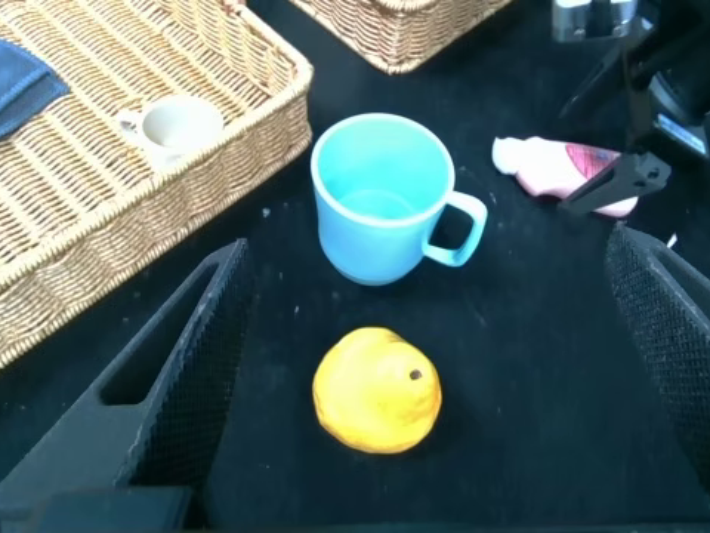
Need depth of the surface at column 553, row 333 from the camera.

32.6 cm

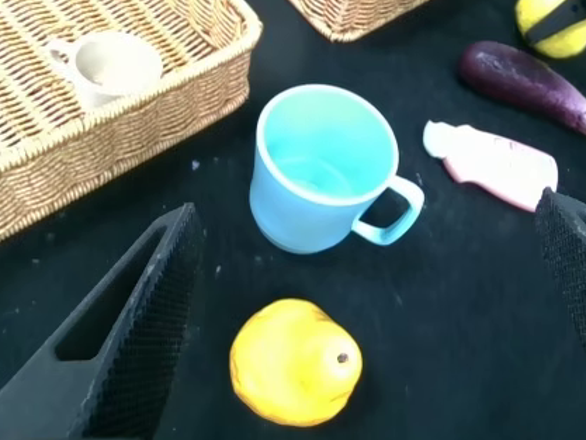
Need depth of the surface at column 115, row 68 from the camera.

31.5 cm

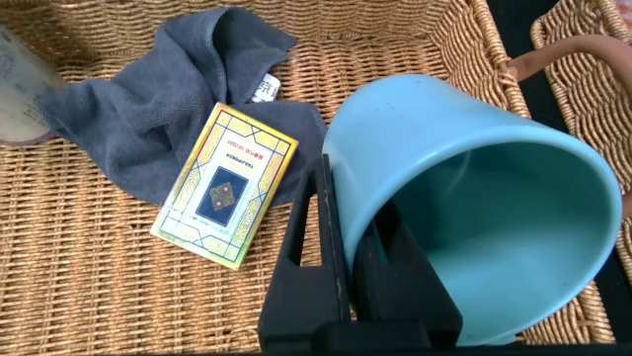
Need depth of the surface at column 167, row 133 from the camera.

21.7 cm

